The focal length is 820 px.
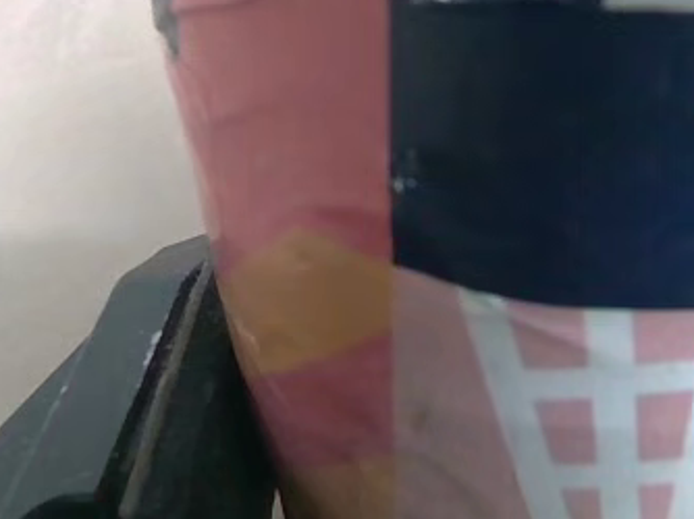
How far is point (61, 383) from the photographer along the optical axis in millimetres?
65

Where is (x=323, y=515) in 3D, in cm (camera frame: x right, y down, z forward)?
(-0.2, 2.0, 6.7)

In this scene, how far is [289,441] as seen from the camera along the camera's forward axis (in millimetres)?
65

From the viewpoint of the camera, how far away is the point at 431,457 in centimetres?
5.7

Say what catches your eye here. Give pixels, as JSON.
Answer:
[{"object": "tube", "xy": [593, 88]}]

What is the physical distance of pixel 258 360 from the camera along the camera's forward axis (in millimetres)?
63

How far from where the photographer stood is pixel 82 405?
6.3 centimetres

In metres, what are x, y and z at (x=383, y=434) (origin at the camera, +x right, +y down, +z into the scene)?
(0.003, 0.012, 0.057)

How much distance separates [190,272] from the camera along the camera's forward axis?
0.074m

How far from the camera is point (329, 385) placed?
58 millimetres

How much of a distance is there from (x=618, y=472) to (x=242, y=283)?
0.029 metres

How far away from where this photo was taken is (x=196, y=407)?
65 millimetres
